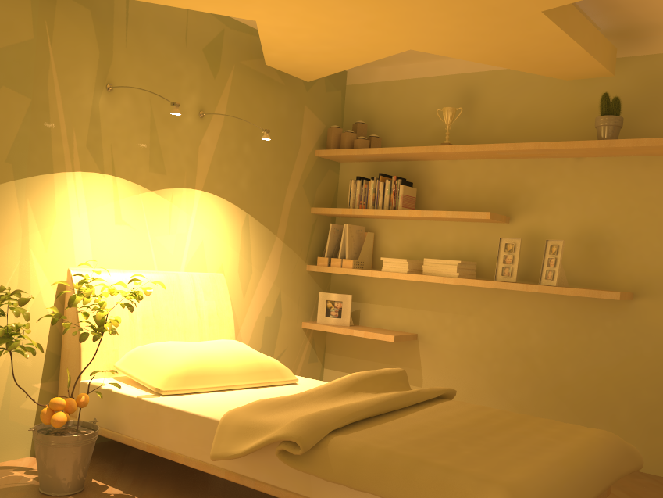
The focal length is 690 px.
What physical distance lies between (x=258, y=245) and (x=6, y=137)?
173 centimetres

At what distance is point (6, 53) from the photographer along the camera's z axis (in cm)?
305

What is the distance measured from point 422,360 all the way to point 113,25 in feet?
8.99

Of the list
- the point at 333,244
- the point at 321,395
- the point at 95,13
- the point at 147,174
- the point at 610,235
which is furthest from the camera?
the point at 333,244

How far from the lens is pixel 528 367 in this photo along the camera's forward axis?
4.17m

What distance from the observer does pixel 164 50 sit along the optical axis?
3735 mm

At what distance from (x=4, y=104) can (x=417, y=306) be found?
275 cm

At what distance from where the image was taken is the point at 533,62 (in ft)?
12.2

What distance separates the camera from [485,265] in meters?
4.37

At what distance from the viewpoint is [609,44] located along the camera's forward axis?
147 inches

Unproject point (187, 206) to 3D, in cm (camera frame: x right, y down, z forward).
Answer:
(-81, -24, 392)

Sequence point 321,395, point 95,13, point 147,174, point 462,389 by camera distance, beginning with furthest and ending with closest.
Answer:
point 462,389 > point 147,174 > point 95,13 > point 321,395

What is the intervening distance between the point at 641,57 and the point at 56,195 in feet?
10.5

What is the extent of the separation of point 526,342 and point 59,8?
311cm

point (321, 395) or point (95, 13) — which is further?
point (95, 13)

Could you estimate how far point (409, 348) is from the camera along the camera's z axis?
4.65 m

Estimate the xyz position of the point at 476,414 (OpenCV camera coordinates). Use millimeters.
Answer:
(614, 700, 2906)

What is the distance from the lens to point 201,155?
3.99 m

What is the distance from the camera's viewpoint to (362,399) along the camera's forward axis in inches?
120

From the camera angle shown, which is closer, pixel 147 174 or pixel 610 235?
pixel 147 174

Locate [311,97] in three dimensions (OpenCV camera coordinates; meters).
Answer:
(-0.14, -1.03, 4.77)

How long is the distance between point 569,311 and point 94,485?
2.73m

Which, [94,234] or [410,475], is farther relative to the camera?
[94,234]
